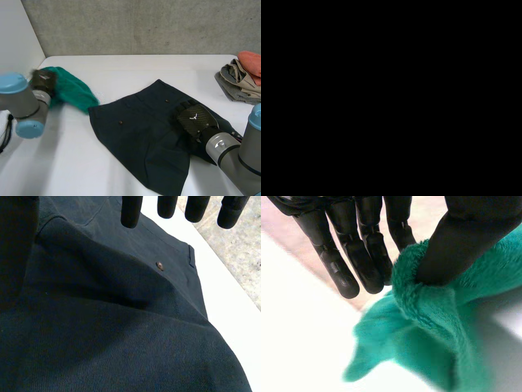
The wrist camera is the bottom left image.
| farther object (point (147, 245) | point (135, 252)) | point (147, 245) |
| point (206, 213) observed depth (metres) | 0.688 |
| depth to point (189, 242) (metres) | 0.545 |
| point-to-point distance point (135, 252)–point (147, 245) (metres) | 0.056 |
